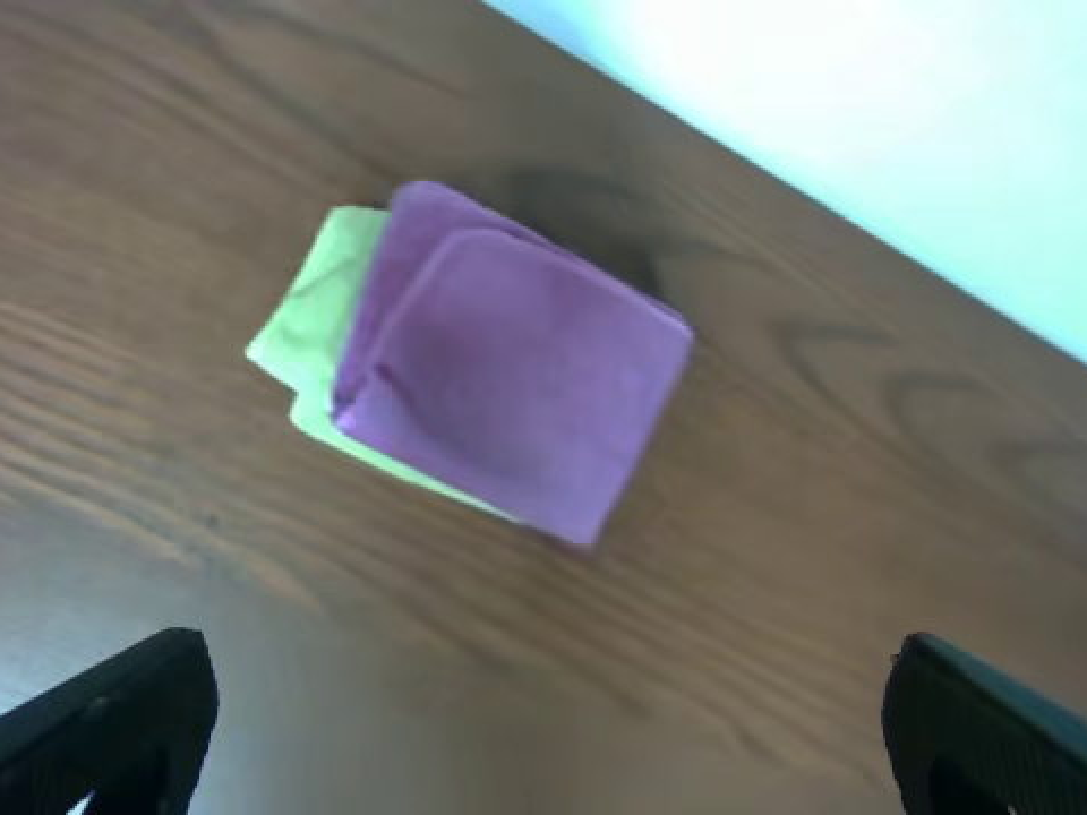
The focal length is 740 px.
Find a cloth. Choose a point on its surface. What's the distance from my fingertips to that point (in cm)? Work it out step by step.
Where the fingertips would meet: pixel (534, 670), depth ~ 9.5 cm
Cloth: pixel (515, 358), depth ~ 32.6 cm
Ahead = object depth - fingertip depth = 32.6 - 9.5 = 23.1 cm
Right of the fingertips ~ -1.1 cm
Down from the fingertips ~ -5.6 cm
Distance = sqrt(ahead**2 + right**2 + down**2) = sqrt(23.1**2 + (-1.1)**2 + (-5.6)**2) = 23.8 cm
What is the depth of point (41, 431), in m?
0.32
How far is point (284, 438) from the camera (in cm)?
35.5
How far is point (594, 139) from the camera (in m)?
0.45
